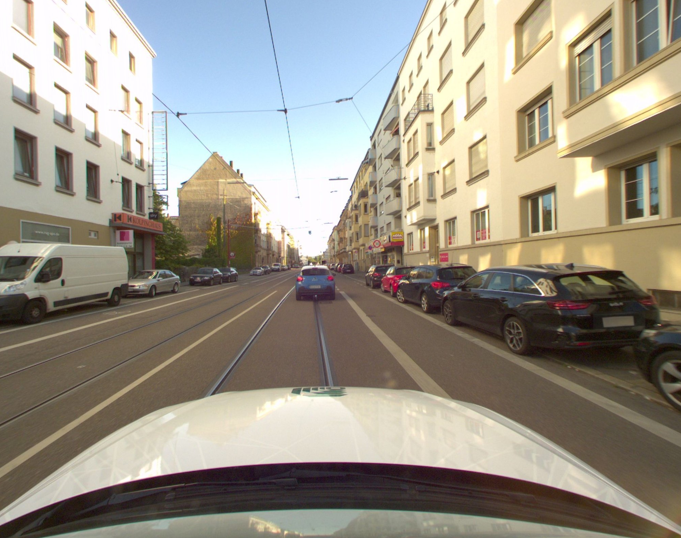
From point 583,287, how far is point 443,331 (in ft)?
9.51

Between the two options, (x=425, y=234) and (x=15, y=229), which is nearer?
(x=15, y=229)

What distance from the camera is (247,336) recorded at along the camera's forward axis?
7082 mm

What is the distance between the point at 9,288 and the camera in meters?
8.55

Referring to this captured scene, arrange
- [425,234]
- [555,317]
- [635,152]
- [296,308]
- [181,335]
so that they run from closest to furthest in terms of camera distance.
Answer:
[555,317] < [181,335] < [635,152] < [296,308] < [425,234]

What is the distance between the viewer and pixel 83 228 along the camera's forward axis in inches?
648

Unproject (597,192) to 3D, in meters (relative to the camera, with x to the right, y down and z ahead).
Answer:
(6.85, -2.03, 9.44)

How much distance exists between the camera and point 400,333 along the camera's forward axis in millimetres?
7293

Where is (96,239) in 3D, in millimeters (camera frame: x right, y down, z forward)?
(-13808, -1669, 17538)

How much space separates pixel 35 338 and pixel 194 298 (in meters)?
8.50

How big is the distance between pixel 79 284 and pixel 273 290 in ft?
32.0

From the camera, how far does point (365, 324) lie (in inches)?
325

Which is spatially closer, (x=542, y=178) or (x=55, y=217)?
(x=542, y=178)

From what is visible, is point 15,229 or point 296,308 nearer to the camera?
point 296,308

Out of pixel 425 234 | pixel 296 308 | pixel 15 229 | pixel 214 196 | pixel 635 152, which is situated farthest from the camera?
pixel 214 196

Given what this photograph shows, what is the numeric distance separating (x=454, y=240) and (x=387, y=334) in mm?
13528

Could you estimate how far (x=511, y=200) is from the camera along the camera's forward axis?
13.3 m

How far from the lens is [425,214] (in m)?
21.2

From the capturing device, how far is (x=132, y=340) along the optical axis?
653 cm

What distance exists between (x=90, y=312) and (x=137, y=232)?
13486 millimetres

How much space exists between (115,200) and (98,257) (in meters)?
9.56

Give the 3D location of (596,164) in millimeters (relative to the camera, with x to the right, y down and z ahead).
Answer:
(6827, -2789, 9415)

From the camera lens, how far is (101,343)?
252 inches
